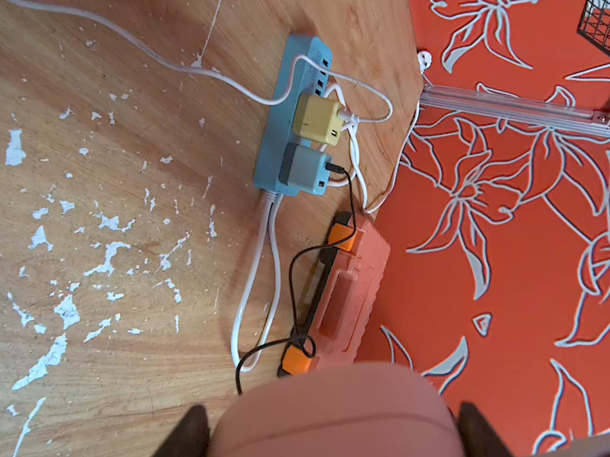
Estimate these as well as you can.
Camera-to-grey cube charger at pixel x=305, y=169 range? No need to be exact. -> ~38 cm
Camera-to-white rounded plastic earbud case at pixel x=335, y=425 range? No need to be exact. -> ~7 cm
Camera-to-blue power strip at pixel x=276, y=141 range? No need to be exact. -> ~39 cm
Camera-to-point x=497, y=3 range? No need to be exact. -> ~60 cm
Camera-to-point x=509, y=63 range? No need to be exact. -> ~72 cm
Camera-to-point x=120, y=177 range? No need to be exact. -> ~28 cm
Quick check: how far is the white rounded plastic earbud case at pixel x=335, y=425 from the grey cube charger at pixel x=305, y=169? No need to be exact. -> ~32 cm
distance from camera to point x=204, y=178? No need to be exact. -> ~35 cm
